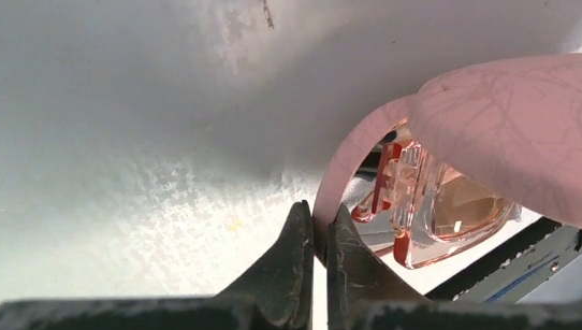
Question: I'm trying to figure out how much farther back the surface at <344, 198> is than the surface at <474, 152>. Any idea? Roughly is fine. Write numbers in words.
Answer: Five centimetres

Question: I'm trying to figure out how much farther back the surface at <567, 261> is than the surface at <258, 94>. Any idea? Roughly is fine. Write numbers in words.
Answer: Thirty-three centimetres

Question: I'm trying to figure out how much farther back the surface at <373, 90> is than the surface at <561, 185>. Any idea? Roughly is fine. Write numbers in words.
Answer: Six centimetres

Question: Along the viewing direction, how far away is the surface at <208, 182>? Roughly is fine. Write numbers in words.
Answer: Fourteen centimetres

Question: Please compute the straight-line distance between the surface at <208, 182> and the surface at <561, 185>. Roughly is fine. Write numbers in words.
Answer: Nine centimetres

